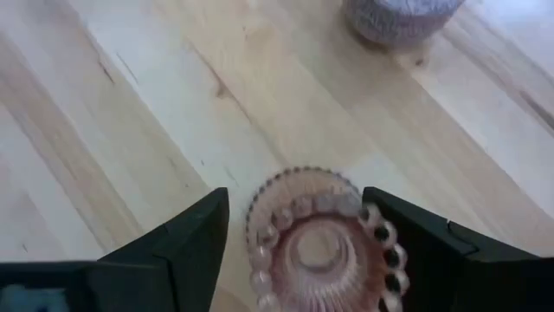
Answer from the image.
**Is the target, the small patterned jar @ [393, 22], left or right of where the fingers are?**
right

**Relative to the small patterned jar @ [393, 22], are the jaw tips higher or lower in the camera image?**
lower

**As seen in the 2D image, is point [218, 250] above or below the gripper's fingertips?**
below

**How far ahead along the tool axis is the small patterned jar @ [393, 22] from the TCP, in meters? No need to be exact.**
0.06m

